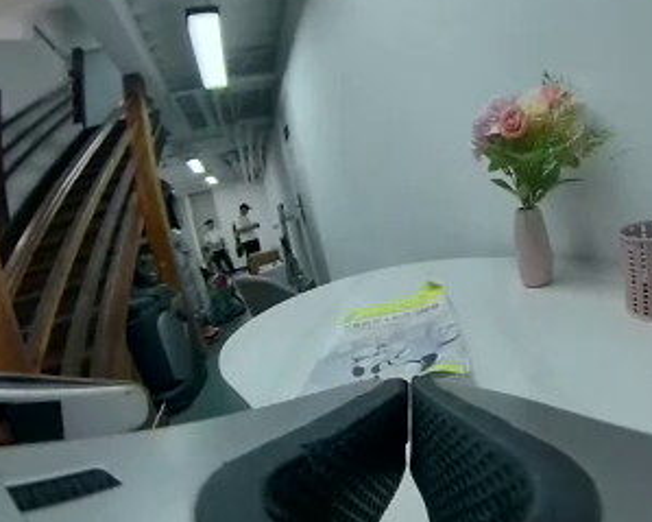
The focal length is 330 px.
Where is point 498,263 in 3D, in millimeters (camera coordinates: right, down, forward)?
(359, 11, 635)

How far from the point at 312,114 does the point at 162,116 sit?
104.66 inches

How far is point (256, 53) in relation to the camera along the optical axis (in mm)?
3087

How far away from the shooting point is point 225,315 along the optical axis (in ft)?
13.599

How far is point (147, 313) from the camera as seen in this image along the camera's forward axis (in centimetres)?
212.7

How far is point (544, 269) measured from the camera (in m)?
0.449

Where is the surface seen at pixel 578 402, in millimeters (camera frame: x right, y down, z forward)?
(203, 127, 217)

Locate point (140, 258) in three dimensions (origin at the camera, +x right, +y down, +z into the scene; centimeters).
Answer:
(-159.7, 0.6, 281.0)

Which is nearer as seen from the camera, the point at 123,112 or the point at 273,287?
the point at 273,287

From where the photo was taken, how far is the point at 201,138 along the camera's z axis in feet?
14.389

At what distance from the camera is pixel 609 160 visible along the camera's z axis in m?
0.377

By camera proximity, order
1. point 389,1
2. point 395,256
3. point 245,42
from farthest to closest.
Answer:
point 245,42 → point 395,256 → point 389,1

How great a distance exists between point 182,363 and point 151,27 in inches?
101.27

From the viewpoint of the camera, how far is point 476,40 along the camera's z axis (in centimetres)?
57.0

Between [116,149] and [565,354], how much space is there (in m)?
2.679

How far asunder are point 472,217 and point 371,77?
0.722 metres

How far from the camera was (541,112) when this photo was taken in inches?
12.86

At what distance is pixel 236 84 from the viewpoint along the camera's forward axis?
330.4 cm

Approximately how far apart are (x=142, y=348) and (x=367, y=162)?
1814mm

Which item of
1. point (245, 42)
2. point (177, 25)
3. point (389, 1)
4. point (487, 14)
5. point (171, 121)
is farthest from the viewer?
point (171, 121)

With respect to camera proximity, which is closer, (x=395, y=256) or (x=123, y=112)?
(x=395, y=256)

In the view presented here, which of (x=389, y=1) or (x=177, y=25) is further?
(x=177, y=25)

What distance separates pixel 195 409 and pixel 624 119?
262.0 cm
